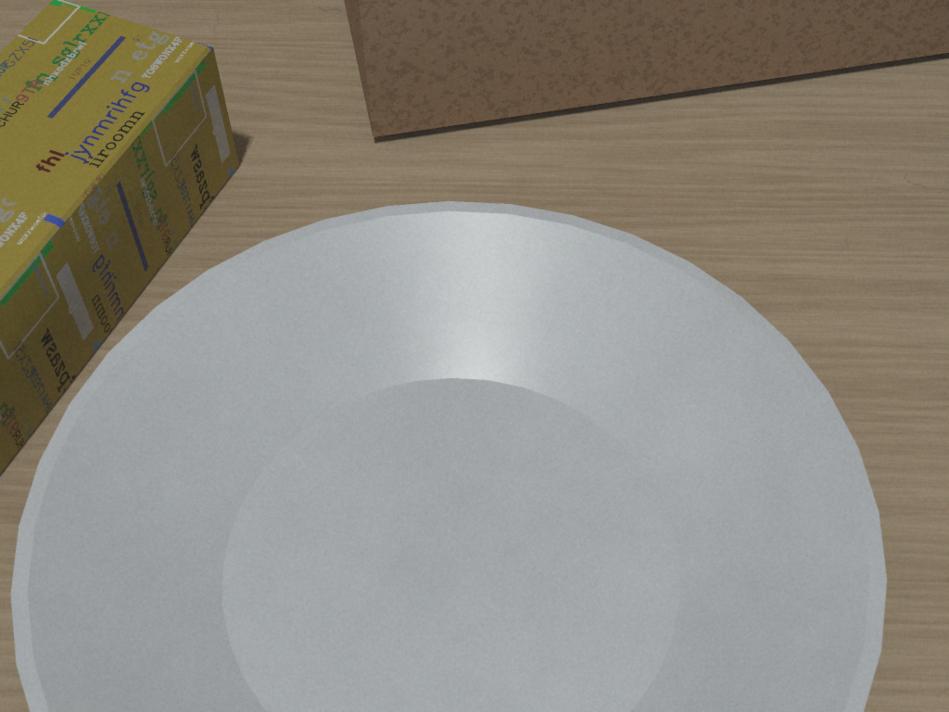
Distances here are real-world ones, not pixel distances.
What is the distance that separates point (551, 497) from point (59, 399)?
0.365 feet

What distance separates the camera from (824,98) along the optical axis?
0.345m

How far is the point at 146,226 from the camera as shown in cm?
30.1

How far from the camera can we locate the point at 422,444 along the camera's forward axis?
0.279 meters

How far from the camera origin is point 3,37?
36.4 centimetres

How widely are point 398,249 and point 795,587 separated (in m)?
0.111

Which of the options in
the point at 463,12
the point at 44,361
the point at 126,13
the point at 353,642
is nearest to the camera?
the point at 353,642

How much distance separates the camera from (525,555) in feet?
0.864

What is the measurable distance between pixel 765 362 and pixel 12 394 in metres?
0.156

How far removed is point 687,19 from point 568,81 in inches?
1.28

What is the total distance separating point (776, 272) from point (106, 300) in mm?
154

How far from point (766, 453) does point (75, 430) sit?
0.137m

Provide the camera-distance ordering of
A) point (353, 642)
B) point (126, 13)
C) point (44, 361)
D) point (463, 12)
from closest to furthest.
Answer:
point (353, 642) → point (44, 361) → point (463, 12) → point (126, 13)

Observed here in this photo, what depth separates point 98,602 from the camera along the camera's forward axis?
24.6 cm

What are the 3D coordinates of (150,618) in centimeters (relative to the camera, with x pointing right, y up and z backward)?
(-6.1, -5.0, -24.9)

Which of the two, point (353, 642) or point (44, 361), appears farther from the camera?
point (44, 361)

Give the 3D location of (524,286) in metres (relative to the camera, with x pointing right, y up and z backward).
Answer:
(0.011, 0.015, -0.291)

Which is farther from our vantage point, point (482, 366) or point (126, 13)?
point (126, 13)

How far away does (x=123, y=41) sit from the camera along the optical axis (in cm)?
30.3

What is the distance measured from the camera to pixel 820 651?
0.771 feet

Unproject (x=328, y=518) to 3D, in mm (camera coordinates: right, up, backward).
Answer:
(-30, -33, -269)

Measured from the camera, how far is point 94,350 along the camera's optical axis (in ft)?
0.979
